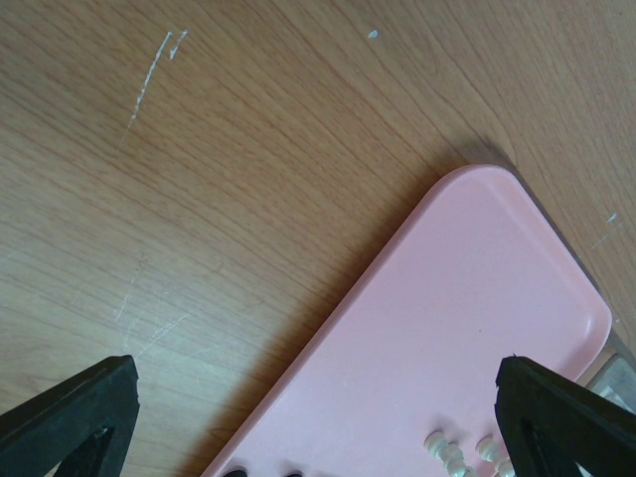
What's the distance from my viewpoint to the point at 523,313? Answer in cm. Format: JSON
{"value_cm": 25.1}

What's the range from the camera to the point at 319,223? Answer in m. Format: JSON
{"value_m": 0.173}

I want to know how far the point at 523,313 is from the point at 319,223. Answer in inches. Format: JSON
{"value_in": 6.5}

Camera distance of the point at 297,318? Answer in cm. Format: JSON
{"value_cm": 18.7}

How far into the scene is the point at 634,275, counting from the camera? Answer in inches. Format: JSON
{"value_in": 11.5}

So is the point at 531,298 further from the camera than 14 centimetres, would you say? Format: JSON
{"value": true}

